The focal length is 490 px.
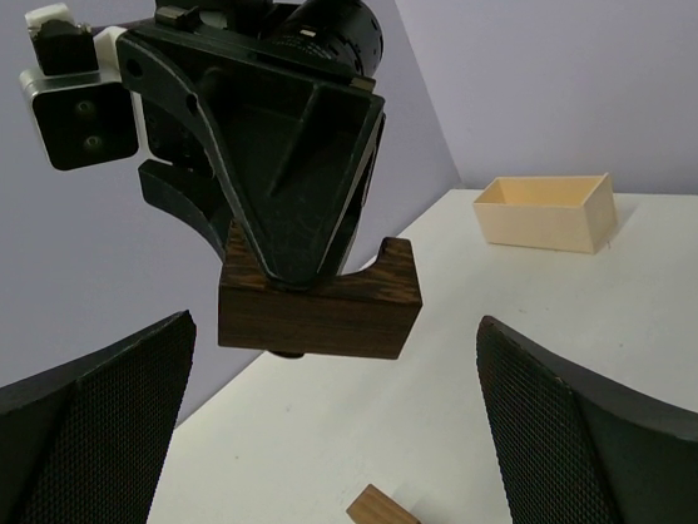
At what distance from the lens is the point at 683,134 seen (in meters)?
0.630

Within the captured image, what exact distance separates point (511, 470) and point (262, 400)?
57.9cm

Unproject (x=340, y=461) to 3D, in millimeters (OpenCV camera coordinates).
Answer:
(-9, 211, 513)

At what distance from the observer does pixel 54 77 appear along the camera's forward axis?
0.209 m

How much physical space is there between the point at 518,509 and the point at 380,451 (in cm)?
41.6

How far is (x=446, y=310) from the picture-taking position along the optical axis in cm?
64.7

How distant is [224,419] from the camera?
65.6 centimetres

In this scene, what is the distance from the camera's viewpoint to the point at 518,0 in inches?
26.81

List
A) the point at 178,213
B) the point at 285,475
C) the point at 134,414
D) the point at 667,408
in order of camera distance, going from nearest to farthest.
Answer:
the point at 667,408 → the point at 134,414 → the point at 178,213 → the point at 285,475

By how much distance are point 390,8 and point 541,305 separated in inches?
22.01

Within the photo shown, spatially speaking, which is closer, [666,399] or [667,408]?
[667,408]

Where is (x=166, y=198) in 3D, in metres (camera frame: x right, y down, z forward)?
(-0.081, -0.028, 0.217)

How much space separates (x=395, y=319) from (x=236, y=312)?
48 millimetres

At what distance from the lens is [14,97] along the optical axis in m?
0.539

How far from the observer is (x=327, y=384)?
628 mm

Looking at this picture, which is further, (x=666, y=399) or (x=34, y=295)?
(x=34, y=295)

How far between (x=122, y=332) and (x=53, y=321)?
0.265 feet

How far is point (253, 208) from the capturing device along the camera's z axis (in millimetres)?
150

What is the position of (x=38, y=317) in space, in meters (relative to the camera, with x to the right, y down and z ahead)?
(-0.368, 0.066, 0.577)

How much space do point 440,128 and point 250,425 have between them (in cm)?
62.7

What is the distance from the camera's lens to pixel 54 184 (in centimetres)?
57.0

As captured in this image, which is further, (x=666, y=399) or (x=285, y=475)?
(x=285, y=475)

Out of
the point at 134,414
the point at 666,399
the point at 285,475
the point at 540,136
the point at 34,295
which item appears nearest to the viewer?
the point at 134,414
